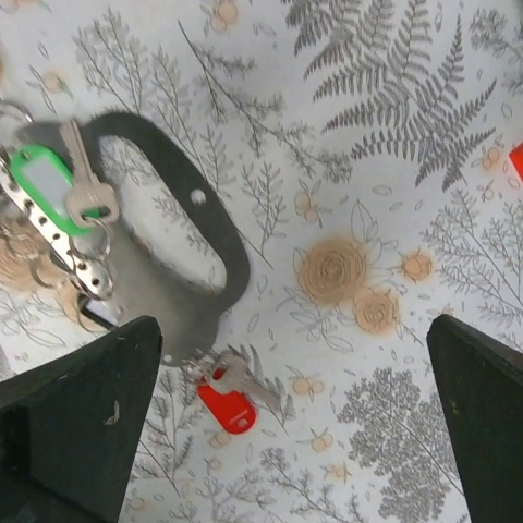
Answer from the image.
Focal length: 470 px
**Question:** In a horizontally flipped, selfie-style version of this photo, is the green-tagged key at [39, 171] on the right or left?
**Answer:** right

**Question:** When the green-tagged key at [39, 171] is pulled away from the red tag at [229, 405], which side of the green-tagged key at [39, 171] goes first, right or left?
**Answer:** left

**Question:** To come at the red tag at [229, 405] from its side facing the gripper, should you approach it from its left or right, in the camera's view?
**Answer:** right

